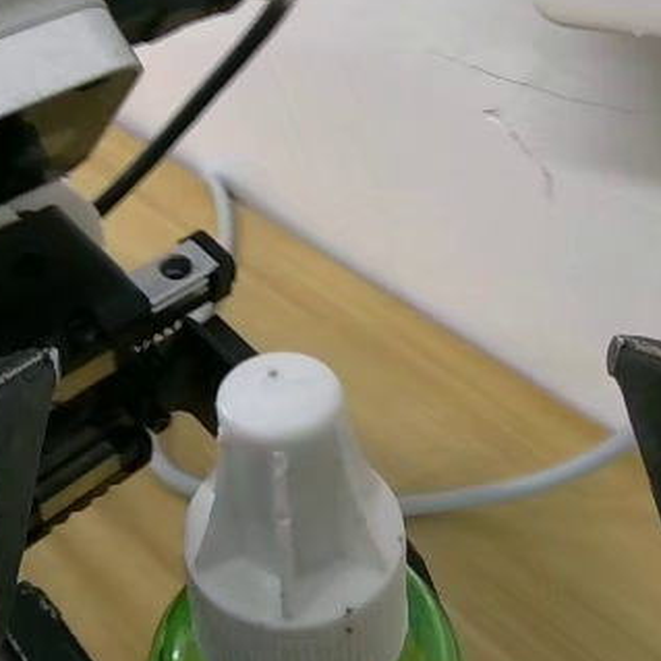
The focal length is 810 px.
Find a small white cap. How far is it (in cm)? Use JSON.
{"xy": [293, 529], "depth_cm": 9.9}
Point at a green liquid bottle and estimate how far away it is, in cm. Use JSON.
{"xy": [305, 657], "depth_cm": 10.3}
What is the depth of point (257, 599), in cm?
10.2
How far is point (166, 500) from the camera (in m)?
0.31
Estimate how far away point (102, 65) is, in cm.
10.1
